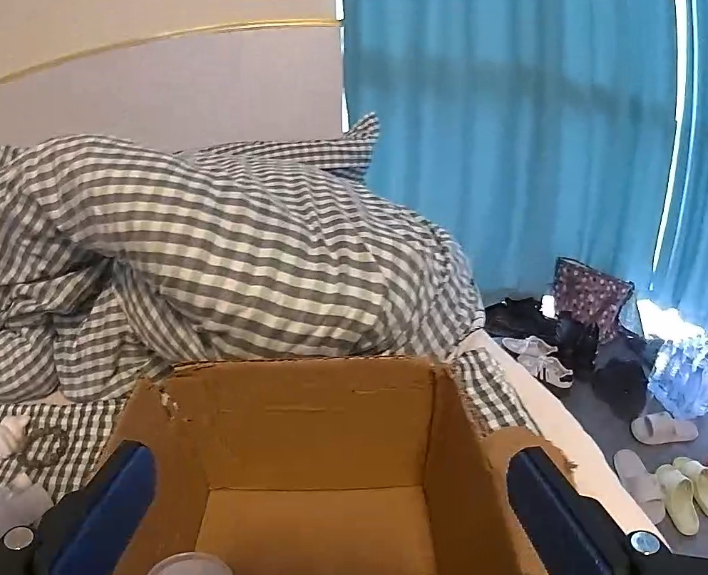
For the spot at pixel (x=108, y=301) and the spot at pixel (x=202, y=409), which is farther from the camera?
spot at pixel (x=108, y=301)
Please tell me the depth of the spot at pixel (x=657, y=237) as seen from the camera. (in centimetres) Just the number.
180.0
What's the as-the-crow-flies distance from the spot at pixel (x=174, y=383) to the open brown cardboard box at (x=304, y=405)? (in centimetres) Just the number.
11.0
